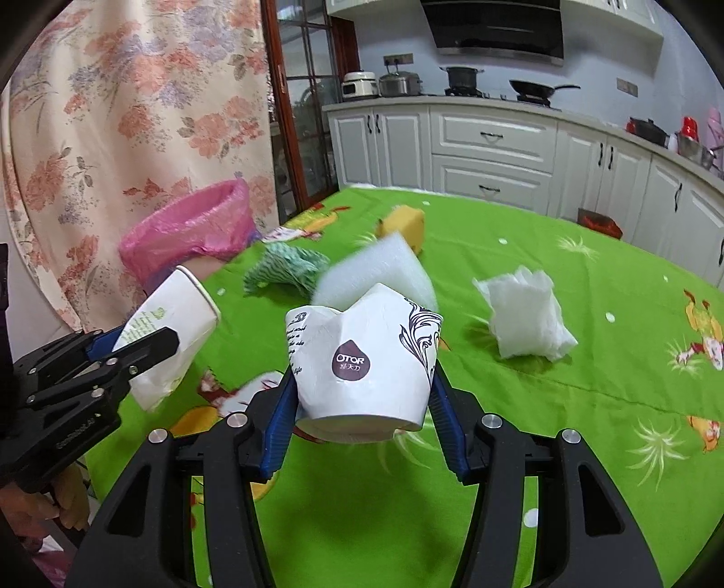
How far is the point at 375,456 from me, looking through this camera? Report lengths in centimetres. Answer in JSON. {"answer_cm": 14.5}
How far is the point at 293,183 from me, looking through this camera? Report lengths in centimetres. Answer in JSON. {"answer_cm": 186.4}
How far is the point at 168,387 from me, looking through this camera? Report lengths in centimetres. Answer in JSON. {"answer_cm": 14.2}
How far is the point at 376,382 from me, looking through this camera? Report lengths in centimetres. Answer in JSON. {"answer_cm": 8.6}
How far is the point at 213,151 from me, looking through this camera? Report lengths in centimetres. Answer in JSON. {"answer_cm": 51.9}
